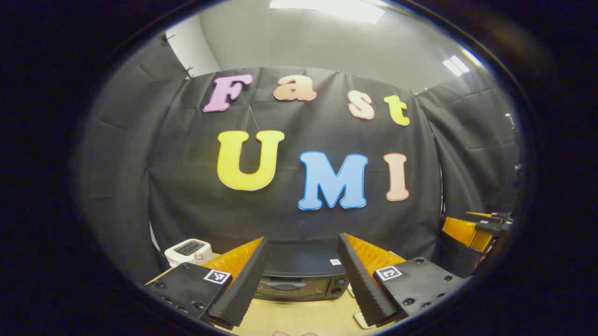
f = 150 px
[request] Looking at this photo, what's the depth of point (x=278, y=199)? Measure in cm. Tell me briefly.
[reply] In camera coordinates, point (x=278, y=199) has a depth of 68.7 cm.
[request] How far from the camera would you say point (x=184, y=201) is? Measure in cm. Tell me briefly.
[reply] Seen from the camera, point (x=184, y=201) lies at a depth of 61.7 cm.
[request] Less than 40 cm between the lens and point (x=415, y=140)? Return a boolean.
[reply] False
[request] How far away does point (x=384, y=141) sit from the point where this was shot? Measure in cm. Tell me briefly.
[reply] The estimated depth of point (x=384, y=141) from the camera is 80.3 cm.
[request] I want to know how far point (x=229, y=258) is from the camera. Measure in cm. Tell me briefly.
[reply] Point (x=229, y=258) appears at a camera distance of 9.1 cm.
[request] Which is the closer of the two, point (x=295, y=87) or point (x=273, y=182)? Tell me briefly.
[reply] Looking at point (x=295, y=87) and point (x=273, y=182), the camera sits closer to point (x=273, y=182).
